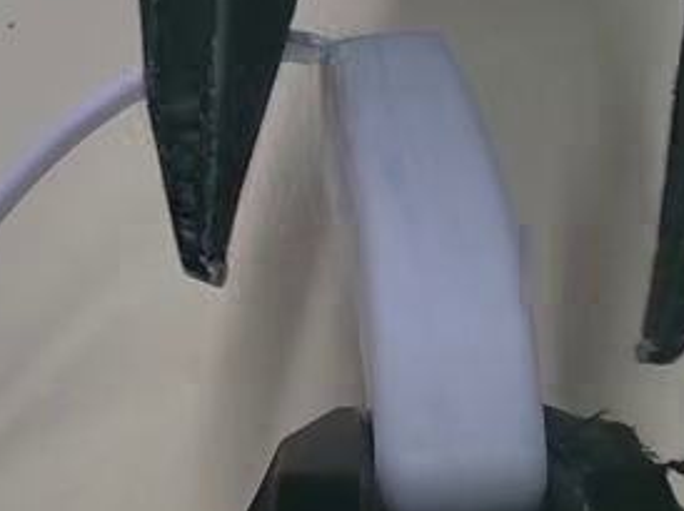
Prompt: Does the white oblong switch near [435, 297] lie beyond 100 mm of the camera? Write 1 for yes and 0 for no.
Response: 0

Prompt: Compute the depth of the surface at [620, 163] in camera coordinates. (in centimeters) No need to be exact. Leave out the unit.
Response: 19

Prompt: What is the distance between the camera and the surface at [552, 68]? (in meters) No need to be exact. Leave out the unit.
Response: 0.21

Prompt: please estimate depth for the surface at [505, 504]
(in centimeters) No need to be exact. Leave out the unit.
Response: 7

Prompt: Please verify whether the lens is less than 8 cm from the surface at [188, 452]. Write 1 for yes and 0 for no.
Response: 0

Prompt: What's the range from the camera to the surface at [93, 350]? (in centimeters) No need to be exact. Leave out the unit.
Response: 18

